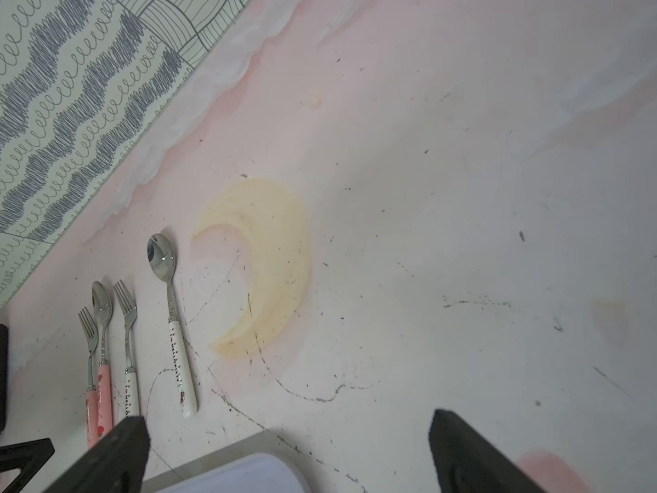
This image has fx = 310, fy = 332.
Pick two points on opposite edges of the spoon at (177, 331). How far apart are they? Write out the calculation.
Physical size: about 17.3 cm
Edges: (156, 233), (196, 413)
Size in the image = sqrt((196 - 156)^2 + (413 - 233)^2) = 184 px
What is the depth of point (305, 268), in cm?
23.7
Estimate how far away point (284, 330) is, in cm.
23.5
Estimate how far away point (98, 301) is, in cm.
39.0
